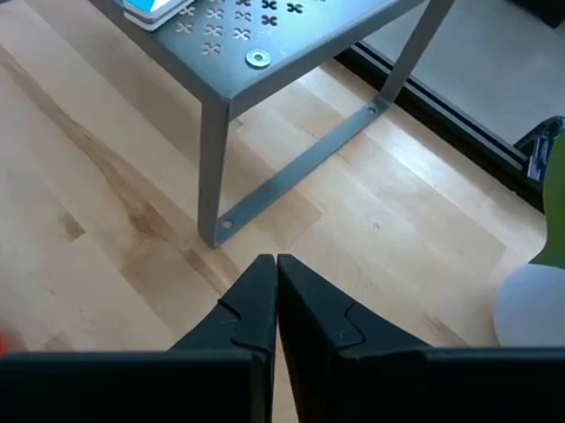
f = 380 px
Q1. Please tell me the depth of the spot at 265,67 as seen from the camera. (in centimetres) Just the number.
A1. 14.5

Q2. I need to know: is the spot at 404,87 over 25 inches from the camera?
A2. no

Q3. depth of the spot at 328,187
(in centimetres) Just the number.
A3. 29.5

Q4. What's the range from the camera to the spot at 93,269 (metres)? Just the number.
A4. 0.227

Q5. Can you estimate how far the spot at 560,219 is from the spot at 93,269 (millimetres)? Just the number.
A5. 231

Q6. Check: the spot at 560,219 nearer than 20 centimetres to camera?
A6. yes

